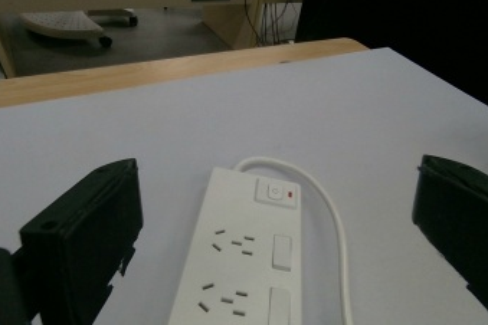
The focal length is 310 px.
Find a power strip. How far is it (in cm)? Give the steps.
Location: (242, 261)
Opposite edges: (190, 246), (300, 246)
Size in pixels = 300 − 190 = 110 px
Real size ≈ 8.5 cm
Distance = focal length × real size ÷ size in pixels = 310 × 8.5 ÷ 110 = 24.0 cm
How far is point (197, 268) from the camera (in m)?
0.22
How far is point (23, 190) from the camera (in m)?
0.27
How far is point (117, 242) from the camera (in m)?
0.08
